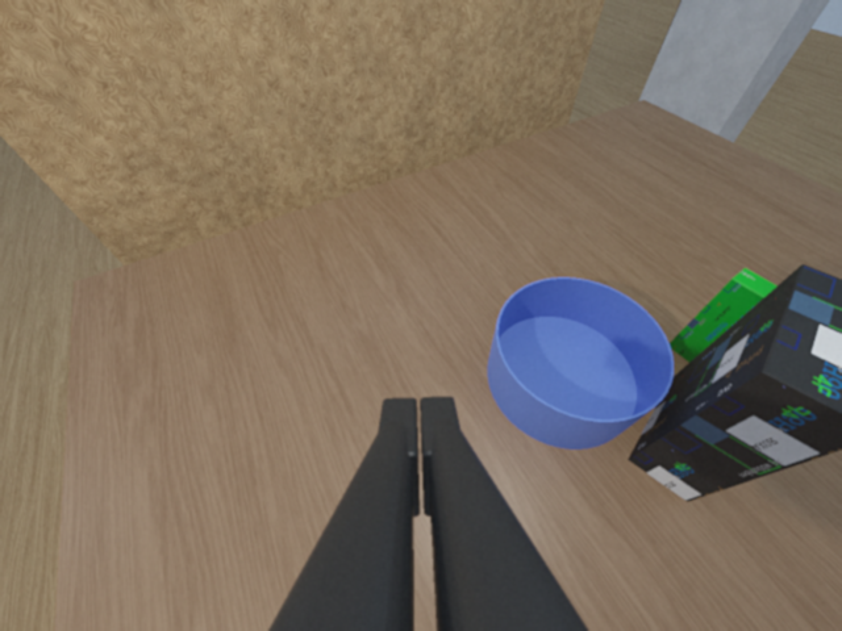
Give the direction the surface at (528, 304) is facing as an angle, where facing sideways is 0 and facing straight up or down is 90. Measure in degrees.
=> 1°
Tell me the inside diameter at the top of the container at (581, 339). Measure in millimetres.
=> 125 millimetres
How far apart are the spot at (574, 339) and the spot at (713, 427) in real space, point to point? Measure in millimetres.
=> 142 millimetres
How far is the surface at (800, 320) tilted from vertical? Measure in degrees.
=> 90°
